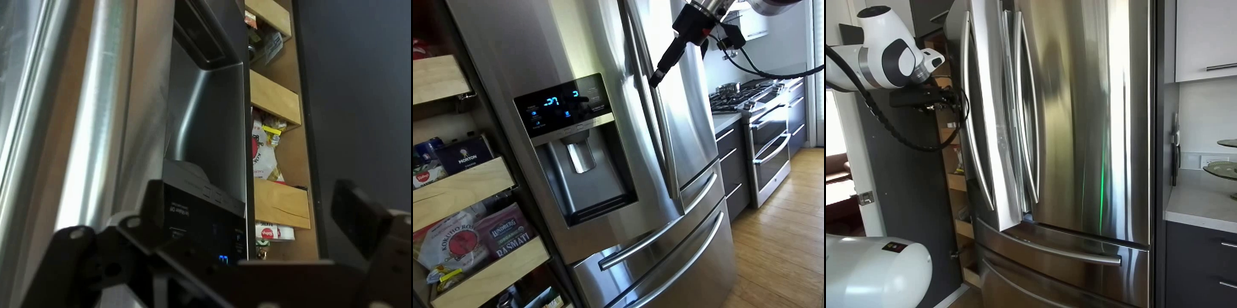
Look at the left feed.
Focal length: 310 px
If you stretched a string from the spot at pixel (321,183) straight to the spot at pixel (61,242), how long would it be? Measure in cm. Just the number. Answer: 84.7
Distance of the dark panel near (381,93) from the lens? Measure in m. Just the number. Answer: 0.818
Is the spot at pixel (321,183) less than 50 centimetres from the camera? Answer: no
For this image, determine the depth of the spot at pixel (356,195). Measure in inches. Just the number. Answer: 5.6
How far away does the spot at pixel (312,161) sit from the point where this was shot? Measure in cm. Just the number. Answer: 89.8
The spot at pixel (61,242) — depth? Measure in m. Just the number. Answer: 0.099
